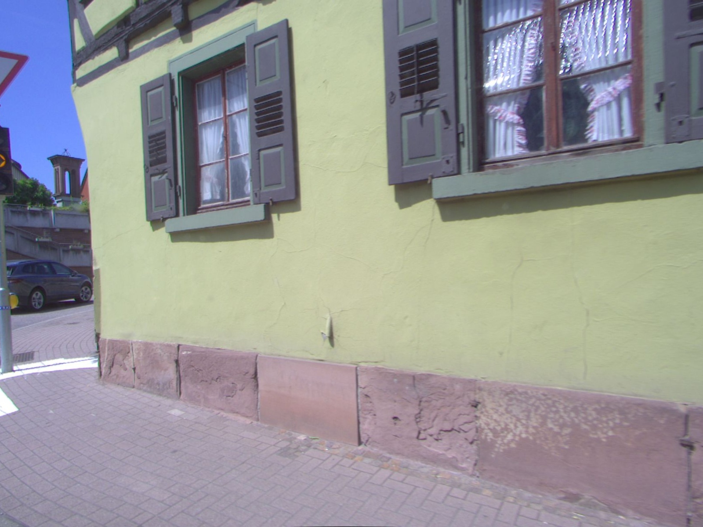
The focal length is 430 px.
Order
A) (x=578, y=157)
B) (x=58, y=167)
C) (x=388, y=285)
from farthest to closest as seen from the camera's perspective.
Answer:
(x=58, y=167) → (x=388, y=285) → (x=578, y=157)

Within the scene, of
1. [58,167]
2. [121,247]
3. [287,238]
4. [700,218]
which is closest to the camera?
[700,218]

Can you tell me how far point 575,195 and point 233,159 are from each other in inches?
119

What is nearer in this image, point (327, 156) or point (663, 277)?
point (663, 277)

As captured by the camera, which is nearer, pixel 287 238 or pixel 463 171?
pixel 463 171

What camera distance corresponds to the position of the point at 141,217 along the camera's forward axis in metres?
4.68

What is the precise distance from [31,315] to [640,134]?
49.5 ft

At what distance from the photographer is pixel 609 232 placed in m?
2.37

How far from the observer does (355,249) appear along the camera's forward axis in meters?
3.24

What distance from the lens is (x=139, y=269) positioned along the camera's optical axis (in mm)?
4709

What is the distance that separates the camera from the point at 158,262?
4.52m

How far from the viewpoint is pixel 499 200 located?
2.67m

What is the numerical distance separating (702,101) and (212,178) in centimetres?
381

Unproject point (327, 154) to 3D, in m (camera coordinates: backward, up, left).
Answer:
(-3.35, 0.81, 0.19)

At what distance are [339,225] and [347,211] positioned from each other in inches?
4.9

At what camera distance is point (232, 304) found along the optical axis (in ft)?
13.0

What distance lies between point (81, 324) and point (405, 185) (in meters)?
9.91

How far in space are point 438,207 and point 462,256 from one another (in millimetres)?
347

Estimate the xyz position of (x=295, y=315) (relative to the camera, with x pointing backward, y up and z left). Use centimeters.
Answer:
(-355, -41, 47)

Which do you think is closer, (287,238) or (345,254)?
(345,254)

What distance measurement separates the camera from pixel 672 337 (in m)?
2.21

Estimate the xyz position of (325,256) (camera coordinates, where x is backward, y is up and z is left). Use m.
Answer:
(-3.40, 0.05, 0.21)

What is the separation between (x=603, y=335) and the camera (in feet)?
7.82
